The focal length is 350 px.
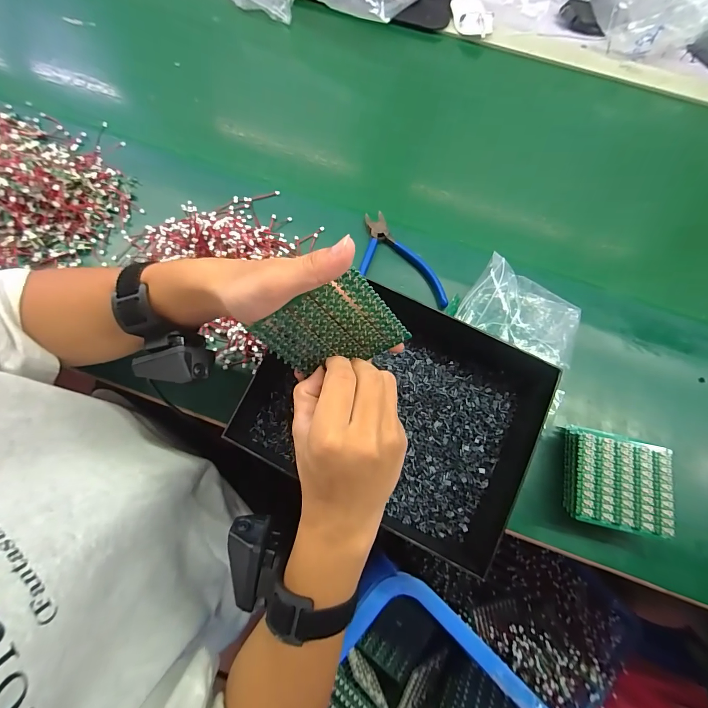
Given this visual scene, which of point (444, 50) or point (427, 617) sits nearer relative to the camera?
point (427, 617)

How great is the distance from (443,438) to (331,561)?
15.4 centimetres

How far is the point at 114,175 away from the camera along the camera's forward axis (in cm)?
44.5

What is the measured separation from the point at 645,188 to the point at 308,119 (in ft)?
2.133

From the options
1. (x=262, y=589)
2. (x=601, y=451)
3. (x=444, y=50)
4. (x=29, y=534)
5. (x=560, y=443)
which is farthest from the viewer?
(x=444, y=50)

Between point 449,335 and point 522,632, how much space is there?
52.1cm

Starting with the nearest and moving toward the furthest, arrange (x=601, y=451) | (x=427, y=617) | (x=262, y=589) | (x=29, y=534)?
(x=29, y=534) < (x=262, y=589) < (x=601, y=451) < (x=427, y=617)

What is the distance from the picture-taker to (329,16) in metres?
0.599

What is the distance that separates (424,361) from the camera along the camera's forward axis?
35.3cm

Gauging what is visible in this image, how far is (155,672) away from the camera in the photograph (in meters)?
0.248

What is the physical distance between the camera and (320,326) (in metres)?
0.249

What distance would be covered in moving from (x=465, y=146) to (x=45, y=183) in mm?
666

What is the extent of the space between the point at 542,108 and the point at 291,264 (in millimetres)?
664

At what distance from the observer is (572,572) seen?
64.2cm

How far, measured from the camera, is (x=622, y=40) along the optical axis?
57.5cm

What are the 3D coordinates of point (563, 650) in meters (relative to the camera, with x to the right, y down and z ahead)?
(0.335, 0.475, 0.567)

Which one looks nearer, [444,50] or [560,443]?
[560,443]

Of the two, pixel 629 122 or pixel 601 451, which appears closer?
pixel 601 451

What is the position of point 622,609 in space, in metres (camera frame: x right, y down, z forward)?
(0.517, 0.492, 0.682)

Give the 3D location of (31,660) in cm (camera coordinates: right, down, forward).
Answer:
(-15.1, 14.3, 16.6)

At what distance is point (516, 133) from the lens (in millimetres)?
657

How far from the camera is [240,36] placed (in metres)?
0.564

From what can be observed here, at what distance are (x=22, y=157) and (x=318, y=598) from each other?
555mm
